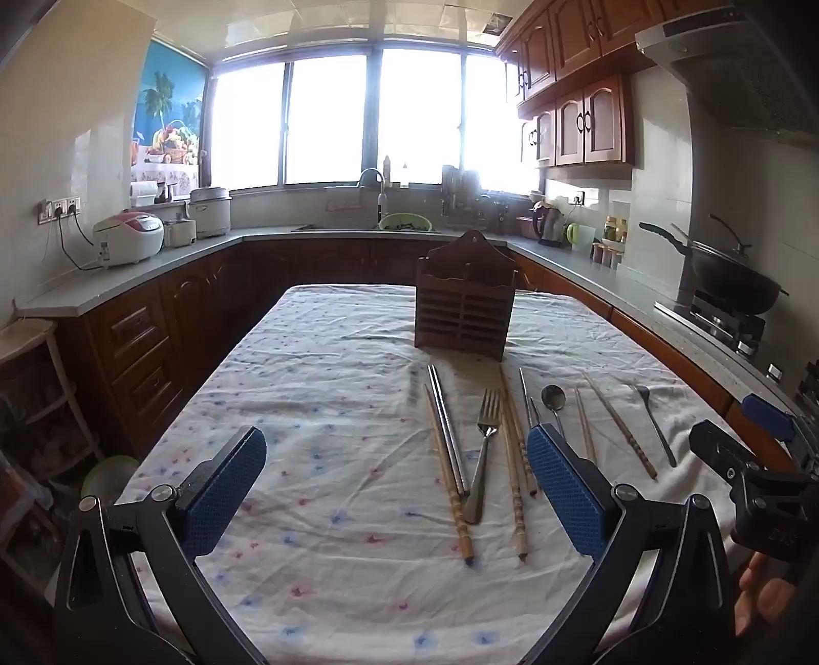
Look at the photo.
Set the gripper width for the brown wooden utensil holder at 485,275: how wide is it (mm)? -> approx. 145 mm
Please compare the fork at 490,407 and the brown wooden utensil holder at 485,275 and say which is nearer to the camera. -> the fork
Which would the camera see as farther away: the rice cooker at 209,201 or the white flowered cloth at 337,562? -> the rice cooker
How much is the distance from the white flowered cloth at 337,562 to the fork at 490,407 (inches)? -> approx. 9.8 in
